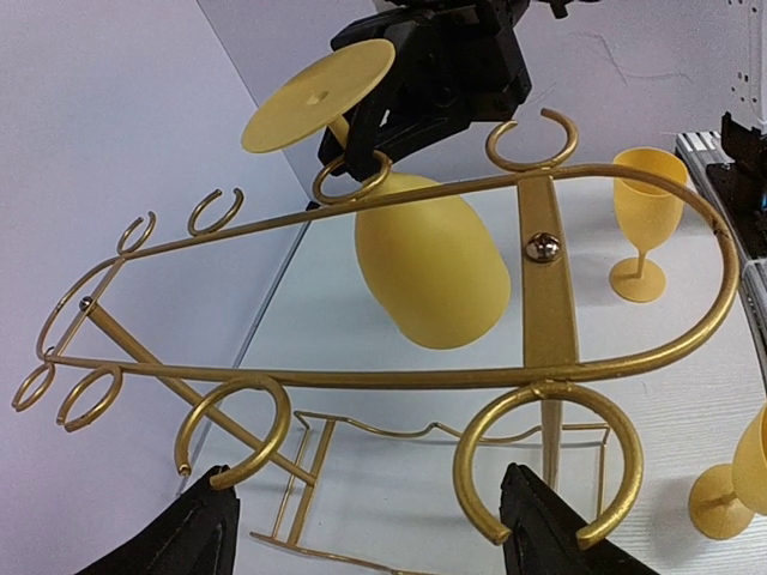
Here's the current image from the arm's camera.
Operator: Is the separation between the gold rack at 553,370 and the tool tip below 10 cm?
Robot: Yes
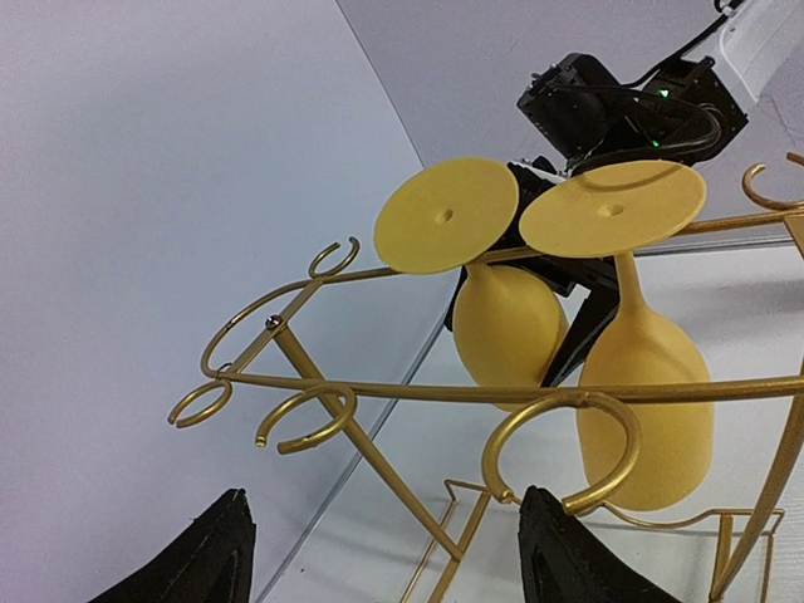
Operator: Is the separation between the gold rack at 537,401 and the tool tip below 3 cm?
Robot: No
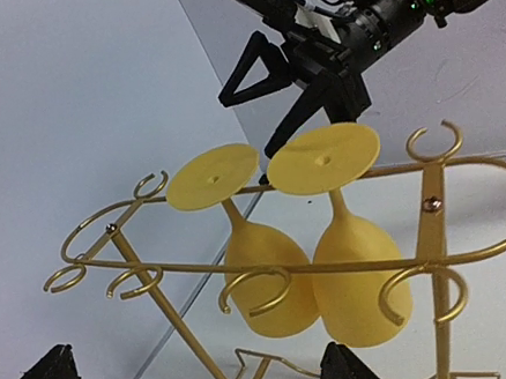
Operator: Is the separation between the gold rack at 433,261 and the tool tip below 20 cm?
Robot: Yes
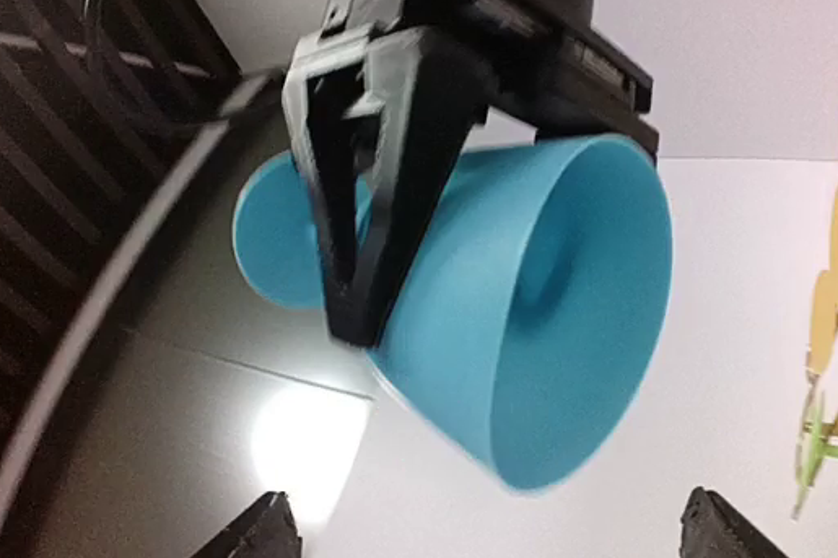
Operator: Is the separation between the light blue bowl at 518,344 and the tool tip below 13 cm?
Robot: Yes
